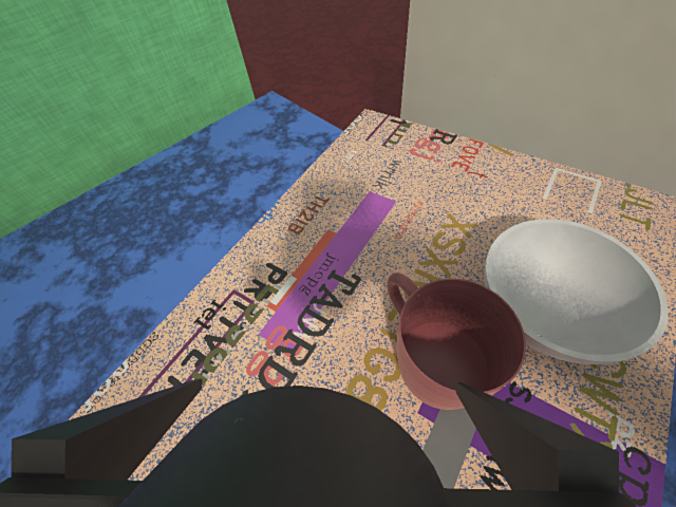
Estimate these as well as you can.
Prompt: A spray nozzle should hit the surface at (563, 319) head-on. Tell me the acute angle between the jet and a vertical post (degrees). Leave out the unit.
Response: 0

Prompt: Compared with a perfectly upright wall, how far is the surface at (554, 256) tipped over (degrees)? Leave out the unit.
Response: 38

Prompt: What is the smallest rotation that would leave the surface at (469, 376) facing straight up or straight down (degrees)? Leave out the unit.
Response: 0

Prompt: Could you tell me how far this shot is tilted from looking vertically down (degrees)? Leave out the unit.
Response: 35

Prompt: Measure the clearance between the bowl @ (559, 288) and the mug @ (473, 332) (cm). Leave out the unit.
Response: 0.5

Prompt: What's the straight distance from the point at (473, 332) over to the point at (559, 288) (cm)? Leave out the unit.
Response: 9.4

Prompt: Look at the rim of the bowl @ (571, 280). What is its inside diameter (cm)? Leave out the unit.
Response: 11.0

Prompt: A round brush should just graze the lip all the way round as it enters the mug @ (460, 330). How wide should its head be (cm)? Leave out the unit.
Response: 7.4

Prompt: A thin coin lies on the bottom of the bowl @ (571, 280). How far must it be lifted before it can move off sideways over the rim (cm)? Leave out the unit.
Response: 4.7

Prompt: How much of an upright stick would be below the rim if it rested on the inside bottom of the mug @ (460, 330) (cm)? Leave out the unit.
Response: 6.4

